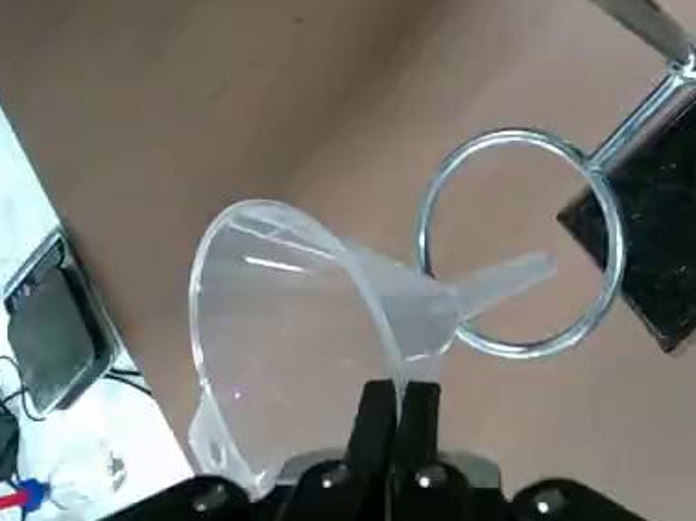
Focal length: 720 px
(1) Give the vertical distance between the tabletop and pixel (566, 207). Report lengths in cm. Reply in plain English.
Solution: It's 0.0 centimeters up.
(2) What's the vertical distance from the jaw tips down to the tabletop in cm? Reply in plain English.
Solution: I'd estimate 42.4 centimeters.
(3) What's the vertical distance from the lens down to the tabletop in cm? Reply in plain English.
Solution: It's 55.7 centimeters up.
